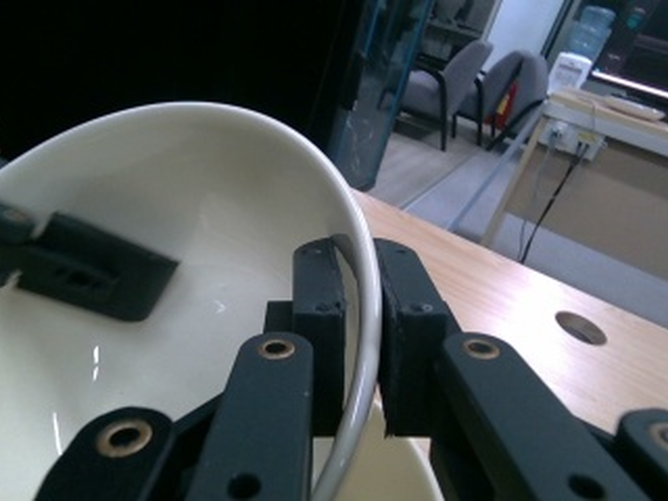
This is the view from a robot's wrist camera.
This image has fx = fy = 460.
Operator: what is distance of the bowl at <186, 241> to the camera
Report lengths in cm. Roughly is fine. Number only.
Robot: 15
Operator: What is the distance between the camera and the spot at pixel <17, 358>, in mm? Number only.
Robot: 119
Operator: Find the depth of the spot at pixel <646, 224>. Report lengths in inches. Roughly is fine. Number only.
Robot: 57
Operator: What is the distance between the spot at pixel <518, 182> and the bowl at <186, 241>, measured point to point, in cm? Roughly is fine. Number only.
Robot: 161
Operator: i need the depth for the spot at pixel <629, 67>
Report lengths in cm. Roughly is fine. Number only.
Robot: 175
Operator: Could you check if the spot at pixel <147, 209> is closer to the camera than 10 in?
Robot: yes
